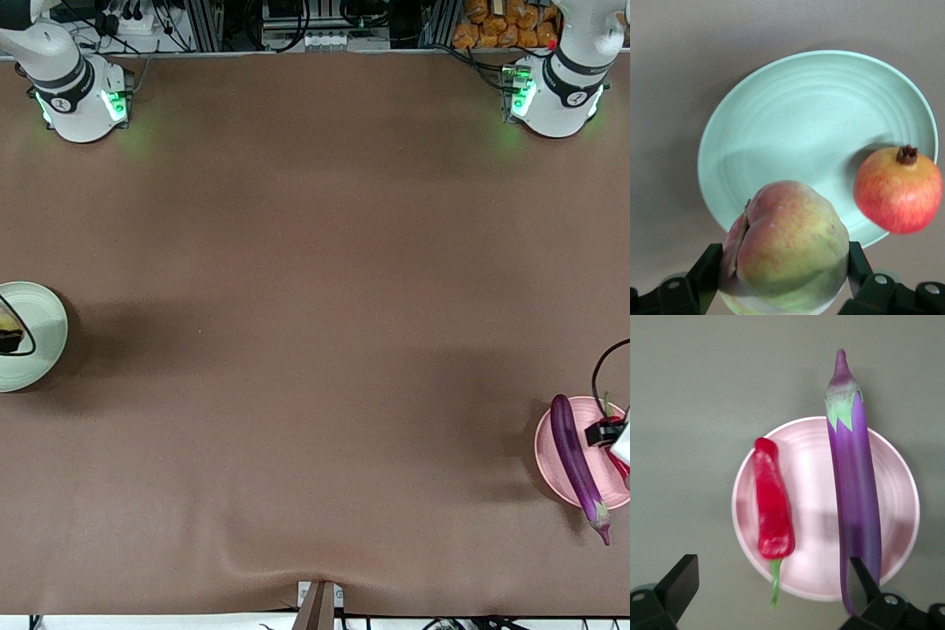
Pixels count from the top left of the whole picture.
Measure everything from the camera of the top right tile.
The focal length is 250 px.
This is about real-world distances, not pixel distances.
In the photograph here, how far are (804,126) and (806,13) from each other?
93 millimetres

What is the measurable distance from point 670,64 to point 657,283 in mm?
275

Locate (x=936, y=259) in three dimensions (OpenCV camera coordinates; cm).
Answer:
(21.1, 14.5, 34.5)

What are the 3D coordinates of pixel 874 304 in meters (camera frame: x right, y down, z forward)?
(0.031, 0.053, 0.088)

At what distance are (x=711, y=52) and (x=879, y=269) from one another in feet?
1.10

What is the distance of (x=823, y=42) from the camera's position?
0.21 meters

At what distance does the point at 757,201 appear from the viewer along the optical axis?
14.7 centimetres

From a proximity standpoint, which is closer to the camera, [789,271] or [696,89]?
[789,271]

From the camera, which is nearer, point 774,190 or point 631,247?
point 774,190

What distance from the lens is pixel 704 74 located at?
215 mm

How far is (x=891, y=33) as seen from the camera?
206mm

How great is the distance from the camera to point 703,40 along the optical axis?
7.99 inches

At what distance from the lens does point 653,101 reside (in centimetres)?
22.4

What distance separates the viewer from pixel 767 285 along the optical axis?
11.3cm

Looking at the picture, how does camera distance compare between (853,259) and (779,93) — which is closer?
(853,259)

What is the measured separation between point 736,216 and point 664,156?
9.1cm

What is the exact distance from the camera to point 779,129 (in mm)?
238

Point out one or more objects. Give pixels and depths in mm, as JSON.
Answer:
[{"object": "red pomegranate", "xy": [898, 191], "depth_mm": 197}, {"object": "pale green plate", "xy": [806, 118], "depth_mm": 234}]
